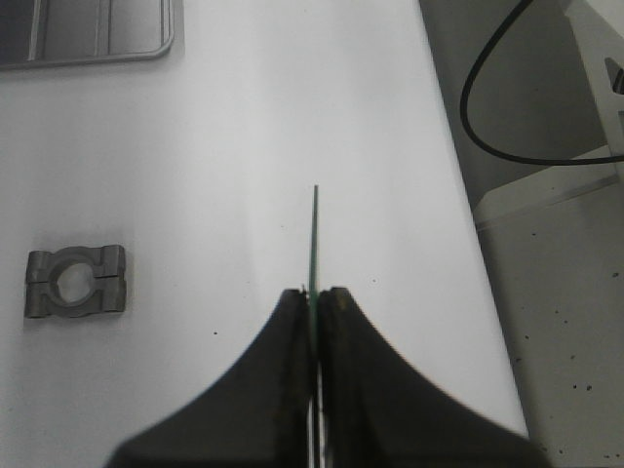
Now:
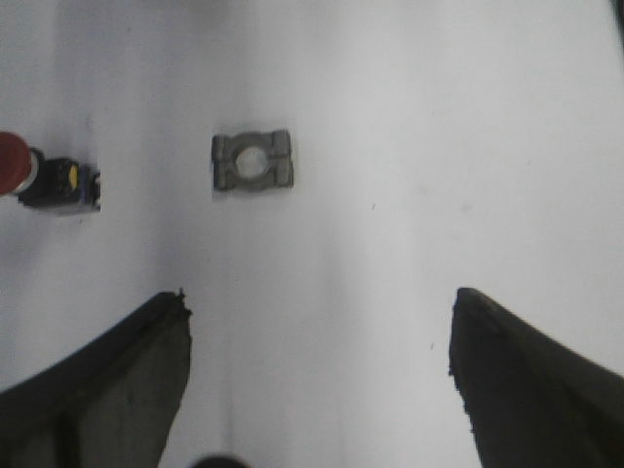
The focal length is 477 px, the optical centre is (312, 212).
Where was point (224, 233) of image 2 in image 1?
[35, 372]
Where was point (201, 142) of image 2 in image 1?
[14, 259]
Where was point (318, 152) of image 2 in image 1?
[157, 270]
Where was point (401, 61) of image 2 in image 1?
[250, 172]
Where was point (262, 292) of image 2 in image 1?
[79, 446]
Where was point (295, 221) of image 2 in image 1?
[125, 354]
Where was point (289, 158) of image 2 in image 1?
[120, 277]
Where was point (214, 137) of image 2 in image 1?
[32, 253]
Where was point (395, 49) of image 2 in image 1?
[244, 159]
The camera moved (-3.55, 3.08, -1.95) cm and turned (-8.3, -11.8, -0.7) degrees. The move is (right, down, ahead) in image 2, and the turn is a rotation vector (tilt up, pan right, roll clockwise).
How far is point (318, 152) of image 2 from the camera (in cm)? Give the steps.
In image 1: (157, 270)
Lens distortion: small
With the camera's turn undone = (157, 270) rotated by (8.3, 11.8, 0.7) degrees = (261, 198)
Shift in x = 261 - 318 = -57 px
Pixels from centre = 261 - 312 = -51 px
Depth = (focal length × move right - pixels from centre × move ahead) / shift = (477 × (-3.55) - (-51) × (-1.95)) / (-57) = (-1693.35 - 99.45) / (-57) = -1792.8 / (-57) = 31.5 cm
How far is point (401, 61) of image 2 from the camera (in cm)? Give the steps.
In image 1: (250, 172)
Lens distortion: small
With the camera's turn undone = (250, 172) rotated by (8.3, 11.8, 0.7) degrees = (349, 101)
Shift in x = 349 - 401 = -52 px
Pixels from centre = 349 - 312 = 37 px
Depth = (focal length × move right - pixels from centre × move ahead) / shift = (477 × (-3.55) - 37 × (-1.95)) / (-52) = (-1693.35 - (-72.15)) / (-52) = -1621.2 / (-52) = 31.2 cm
